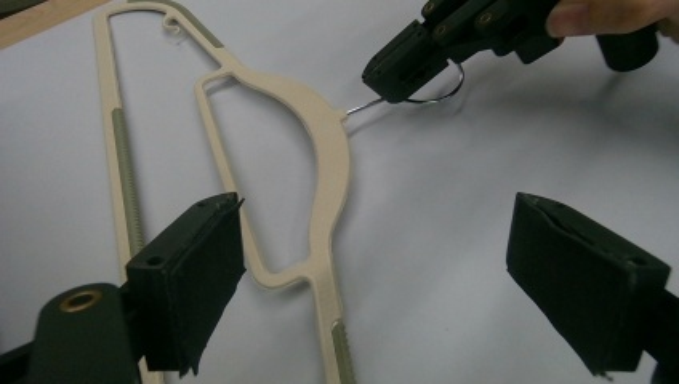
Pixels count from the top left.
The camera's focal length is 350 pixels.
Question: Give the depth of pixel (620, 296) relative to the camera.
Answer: 64 millimetres.

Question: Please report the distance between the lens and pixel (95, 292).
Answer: 65 millimetres.

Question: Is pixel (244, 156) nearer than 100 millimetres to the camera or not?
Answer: No.

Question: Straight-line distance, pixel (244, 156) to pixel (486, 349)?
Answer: 157 millimetres.

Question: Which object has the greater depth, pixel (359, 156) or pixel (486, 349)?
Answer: Pixel (359, 156).

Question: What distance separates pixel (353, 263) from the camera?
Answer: 167 millimetres.

